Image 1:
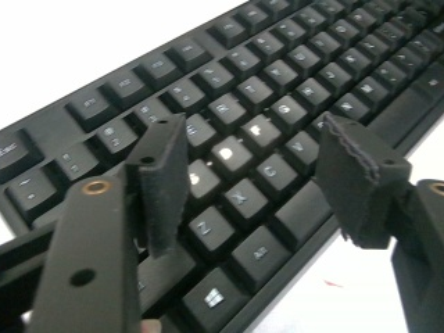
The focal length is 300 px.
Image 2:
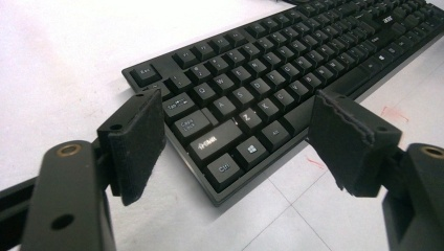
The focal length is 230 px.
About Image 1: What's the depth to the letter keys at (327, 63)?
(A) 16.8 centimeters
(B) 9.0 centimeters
(A) 16.8 centimeters
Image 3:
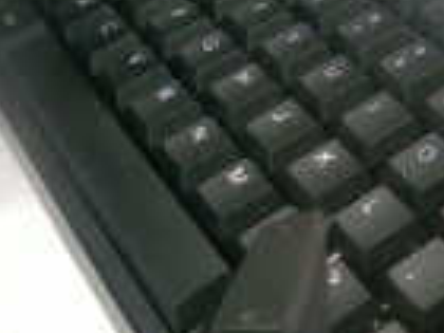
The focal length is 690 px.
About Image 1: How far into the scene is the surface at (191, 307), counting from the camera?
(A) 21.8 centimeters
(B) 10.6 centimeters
(B) 10.6 centimeters
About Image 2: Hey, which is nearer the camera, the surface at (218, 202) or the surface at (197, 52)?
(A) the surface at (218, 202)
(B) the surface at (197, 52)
(A) the surface at (218, 202)
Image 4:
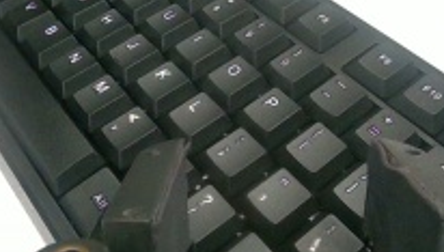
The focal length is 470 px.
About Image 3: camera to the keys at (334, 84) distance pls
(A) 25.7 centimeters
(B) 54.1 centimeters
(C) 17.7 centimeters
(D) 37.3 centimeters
(C) 17.7 centimeters
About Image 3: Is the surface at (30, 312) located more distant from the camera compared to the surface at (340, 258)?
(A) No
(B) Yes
(B) Yes
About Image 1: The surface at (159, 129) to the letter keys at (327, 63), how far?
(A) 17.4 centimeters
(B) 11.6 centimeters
(B) 11.6 centimeters
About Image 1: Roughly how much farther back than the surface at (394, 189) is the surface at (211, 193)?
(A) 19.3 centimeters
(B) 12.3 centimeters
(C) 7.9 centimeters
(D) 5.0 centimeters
(D) 5.0 centimeters
